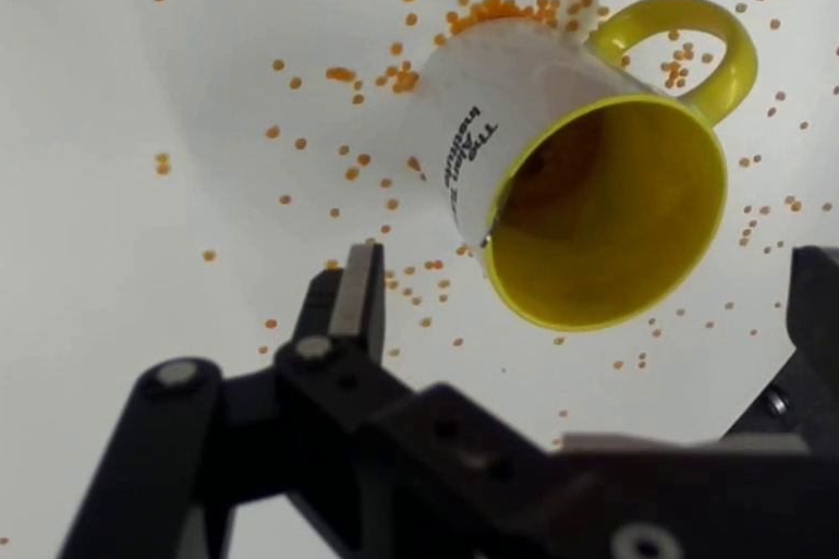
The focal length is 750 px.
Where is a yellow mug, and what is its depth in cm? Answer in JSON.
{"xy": [575, 165], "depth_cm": 29.0}
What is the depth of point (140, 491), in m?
0.08
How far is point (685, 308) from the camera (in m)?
0.40
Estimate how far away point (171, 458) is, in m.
0.09
